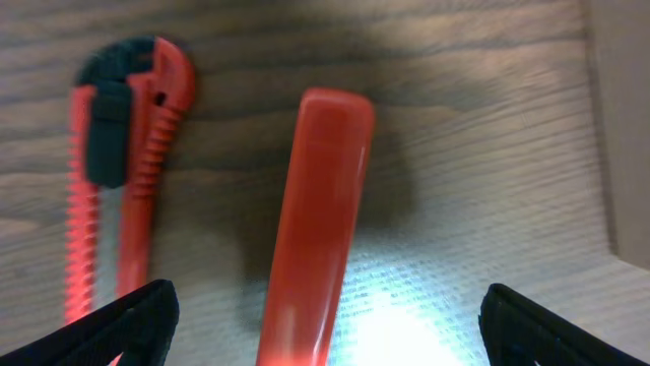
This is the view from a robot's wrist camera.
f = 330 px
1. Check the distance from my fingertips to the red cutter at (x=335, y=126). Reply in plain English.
The gap between the jaw tips and the red cutter at (x=335, y=126) is about 2.0 in.
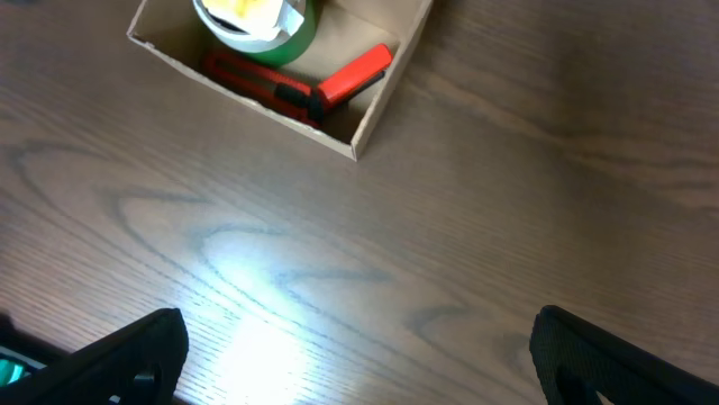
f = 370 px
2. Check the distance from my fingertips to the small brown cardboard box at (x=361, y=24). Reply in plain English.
The gap between the jaw tips and the small brown cardboard box at (x=361, y=24) is about 13.4 in.
